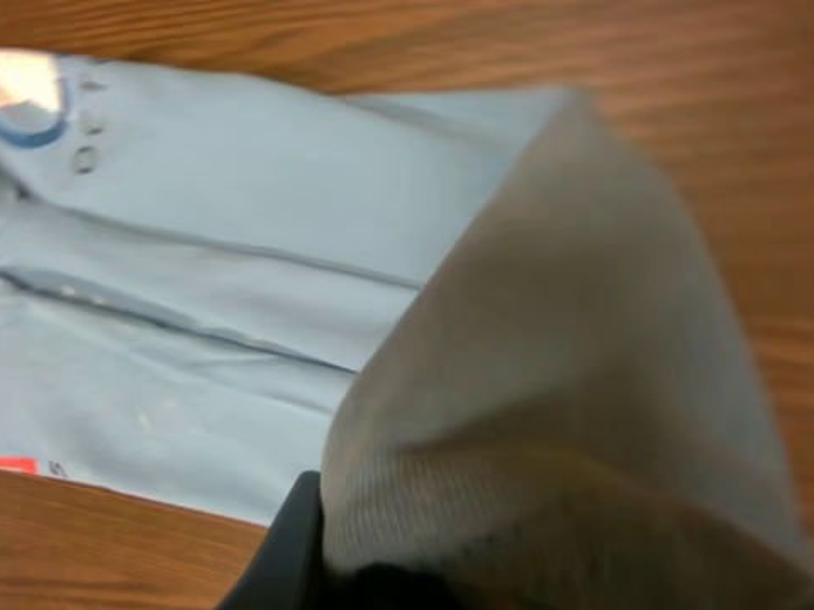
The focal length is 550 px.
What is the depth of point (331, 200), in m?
0.245
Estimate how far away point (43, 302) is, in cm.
30.3
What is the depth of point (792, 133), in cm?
18.9
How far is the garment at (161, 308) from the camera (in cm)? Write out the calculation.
Actual size ≈ 22.0 cm
Edge pixels: (141, 496), (187, 71)
Size in the image = √((187 - 141)² + (496 - 71)²) = 427 px
Depth = focal length · actual size / size in the image = 550 · 22.0 / 427 = 28.3 cm
